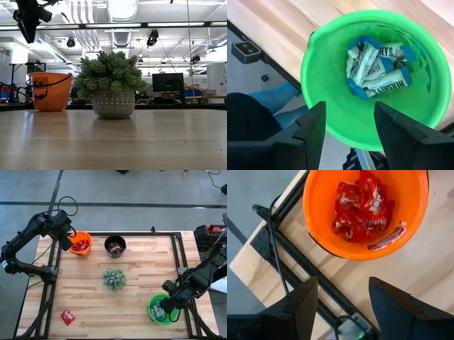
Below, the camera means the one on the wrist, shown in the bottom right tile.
more remote of the point at (235,247) and the orange bucket at (319,217) = point at (235,247)
measured depth of the point at (268,249) (mm) = 362
the point at (351,191) z distance from camera (mm) = 290
sensor-to-point at (352,210) distance (mm) = 286
the point at (437,291) z-depth (mm) = 340
depth reading for the black frame rail at (296,259) (mm) = 363
the point at (441,269) observed depth (mm) = 333
